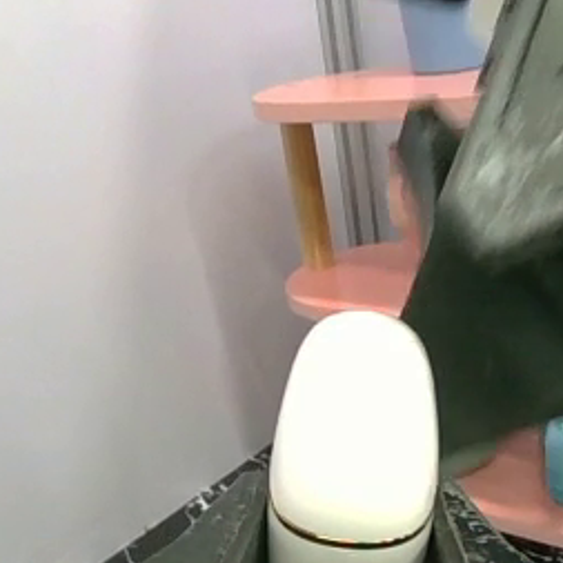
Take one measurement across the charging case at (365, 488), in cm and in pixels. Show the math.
Actual span: about 2.2 cm
Endpoints: (267, 483), (436, 492)
Apparent span = sqrt((436 - 267)^2 + (492 - 483)^2) = 169 px
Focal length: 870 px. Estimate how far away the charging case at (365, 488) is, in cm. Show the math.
Distance from the camera = focal length * actual span / apparent span = 870 * 2.2 / 169 = 11.3 cm
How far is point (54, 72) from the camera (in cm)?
65.6
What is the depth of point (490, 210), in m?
0.122
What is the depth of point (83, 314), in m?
0.716
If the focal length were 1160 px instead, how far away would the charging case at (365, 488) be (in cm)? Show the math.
Distance from the camera = focal length * actual span / apparent span = 1160 * 2.2 / 169 = 15.1 cm
